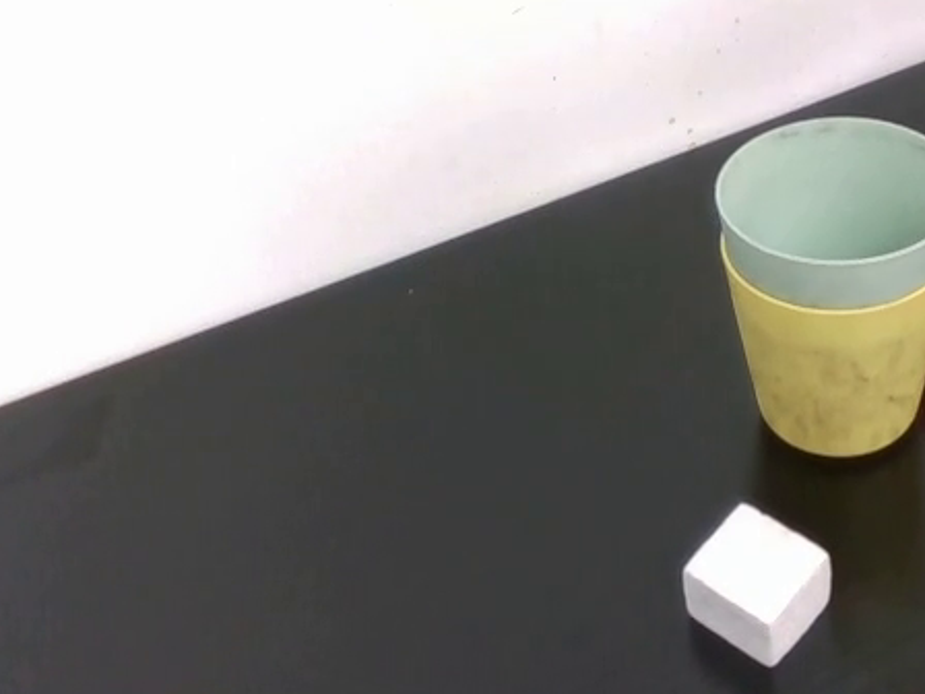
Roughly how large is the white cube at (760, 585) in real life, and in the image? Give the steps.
Actual size ~ 4.4 cm
Endpoints: (700, 545), (814, 621)
Size in the image = sqrt((814 - 700)**2 + (621 - 545)**2) = 137 px
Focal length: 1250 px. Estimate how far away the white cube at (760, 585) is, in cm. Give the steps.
Distance from the camera = focal length * actual size / size in the image = 1250 * 4.4 / 137 = 40.1 cm
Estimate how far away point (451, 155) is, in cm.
59.3
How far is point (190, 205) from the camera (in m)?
0.552
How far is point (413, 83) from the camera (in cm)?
56.3
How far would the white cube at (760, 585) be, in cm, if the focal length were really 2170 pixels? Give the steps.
Distance from the camera = focal length * actual size / size in the image = 2170 * 4.4 / 137 = 69.7 cm
